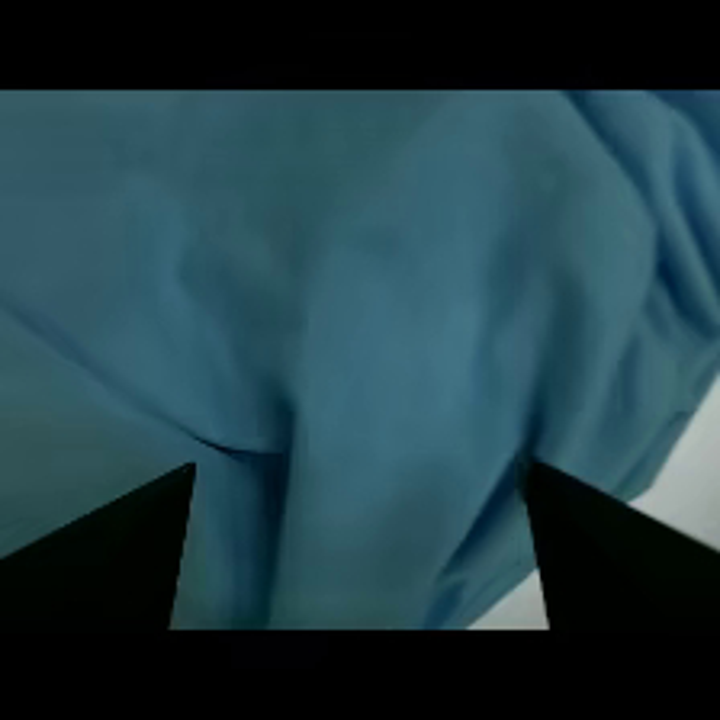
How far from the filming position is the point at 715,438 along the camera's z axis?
307 mm

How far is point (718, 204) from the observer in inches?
11.17

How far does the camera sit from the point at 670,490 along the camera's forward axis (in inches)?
12.25

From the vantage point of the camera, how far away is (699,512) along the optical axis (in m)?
0.31

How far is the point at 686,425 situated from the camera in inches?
12.03

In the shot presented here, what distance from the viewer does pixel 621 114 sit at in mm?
283
